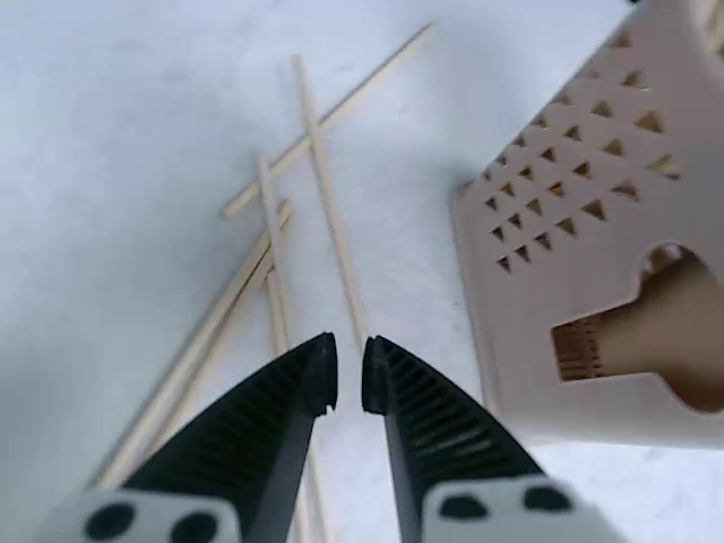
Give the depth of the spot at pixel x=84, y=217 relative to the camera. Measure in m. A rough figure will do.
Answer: Close to 0.22 m.
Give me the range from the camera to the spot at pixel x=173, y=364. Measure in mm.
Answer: 215 mm or so.
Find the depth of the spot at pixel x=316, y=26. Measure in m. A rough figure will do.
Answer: Estimated at 0.30 m.
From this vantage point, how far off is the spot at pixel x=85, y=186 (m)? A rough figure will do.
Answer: That's 0.23 m.
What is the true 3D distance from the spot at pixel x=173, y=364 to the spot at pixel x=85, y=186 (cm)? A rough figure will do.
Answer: ~9 cm
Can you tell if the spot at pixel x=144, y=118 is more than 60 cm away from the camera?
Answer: No
